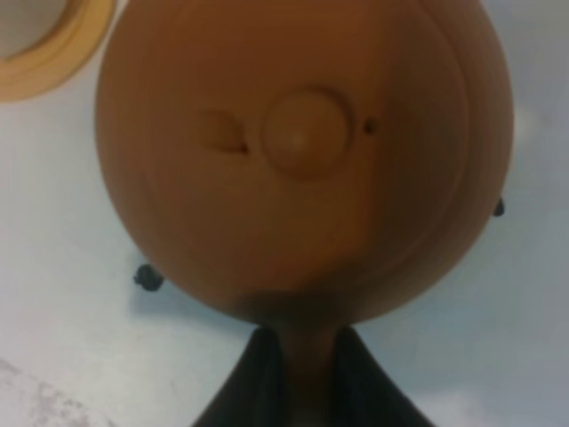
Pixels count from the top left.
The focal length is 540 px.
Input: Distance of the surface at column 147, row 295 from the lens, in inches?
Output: 6.4 in
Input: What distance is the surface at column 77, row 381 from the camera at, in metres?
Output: 0.163 m
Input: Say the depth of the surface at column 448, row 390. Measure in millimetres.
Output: 169 mm
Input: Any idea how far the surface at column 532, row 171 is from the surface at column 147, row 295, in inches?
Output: 4.9 in
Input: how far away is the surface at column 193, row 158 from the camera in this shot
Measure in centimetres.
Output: 12.7 cm
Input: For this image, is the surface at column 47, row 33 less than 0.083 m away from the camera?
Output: Nope
